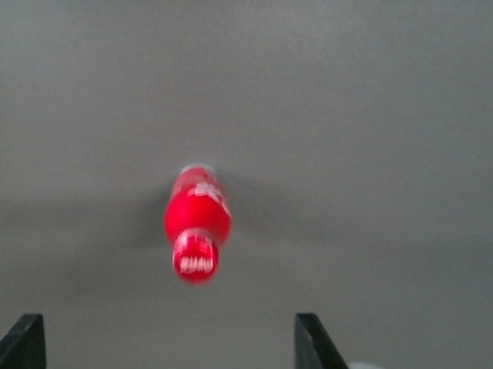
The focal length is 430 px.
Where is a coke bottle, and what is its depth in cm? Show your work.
Position in the image: (197, 214)
Edges: (164, 224), (229, 224)
Size in the image = 229 − 164 = 65 px
True size ≈ 4.6 cm
Depth = focal length × true size ÷ size in the image = 430 × 4.6 ÷ 65 = 30.4 cm
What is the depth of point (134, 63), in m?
0.40
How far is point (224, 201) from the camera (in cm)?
33.4
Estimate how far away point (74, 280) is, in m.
0.43
